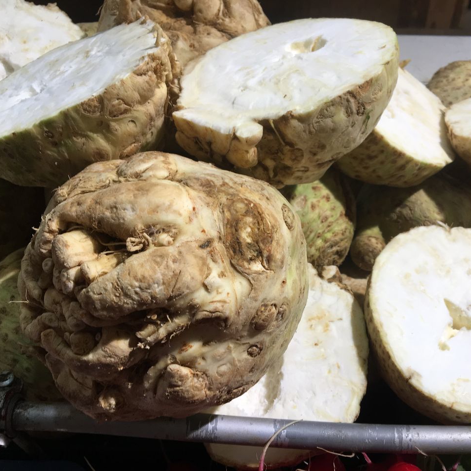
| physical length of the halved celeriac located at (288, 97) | 4.9 inches |
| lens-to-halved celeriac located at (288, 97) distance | 12.0 inches |
